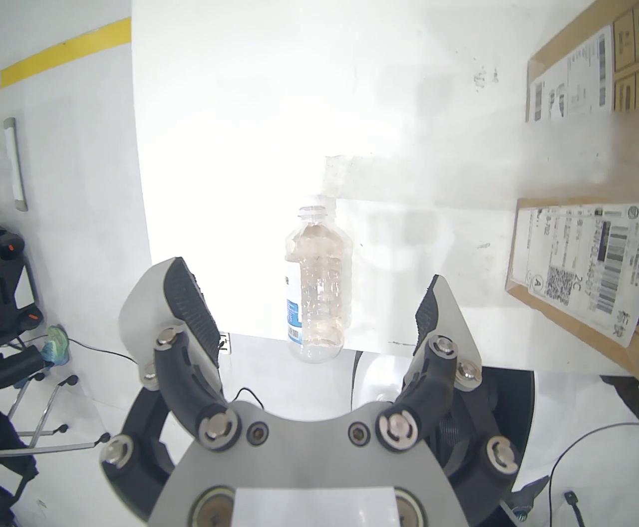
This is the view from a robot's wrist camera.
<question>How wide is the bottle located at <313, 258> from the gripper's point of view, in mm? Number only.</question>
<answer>62</answer>
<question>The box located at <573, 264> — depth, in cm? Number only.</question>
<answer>16.1</answer>
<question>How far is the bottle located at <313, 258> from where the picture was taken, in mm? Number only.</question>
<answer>244</answer>
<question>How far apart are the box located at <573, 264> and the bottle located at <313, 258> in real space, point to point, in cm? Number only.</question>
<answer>20.7</answer>
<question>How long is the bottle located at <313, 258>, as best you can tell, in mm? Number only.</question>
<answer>168</answer>
